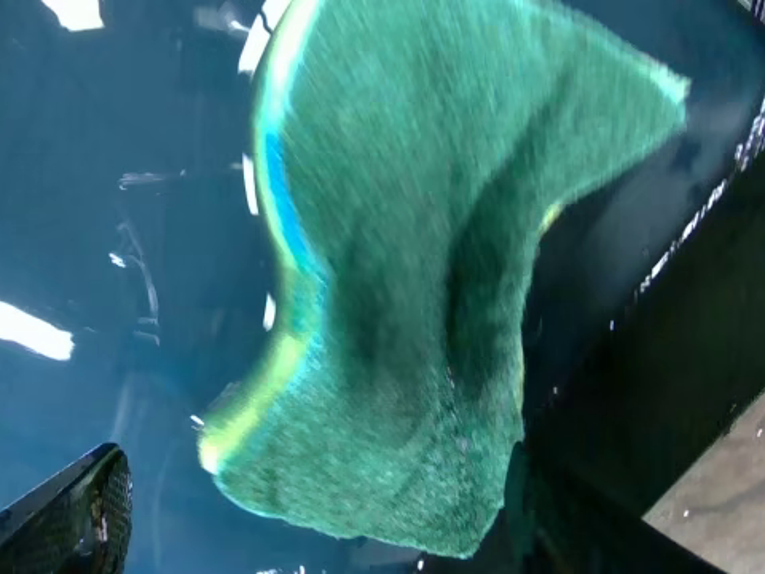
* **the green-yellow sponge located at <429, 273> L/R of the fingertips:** Right.
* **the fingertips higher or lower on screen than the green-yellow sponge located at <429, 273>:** Lower.
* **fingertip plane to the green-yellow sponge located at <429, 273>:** 1.6 centimeters.
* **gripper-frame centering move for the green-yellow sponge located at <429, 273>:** Right: 2.1 centimeters, up: 3.3 centimeters.
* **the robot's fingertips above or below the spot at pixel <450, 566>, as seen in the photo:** Above.
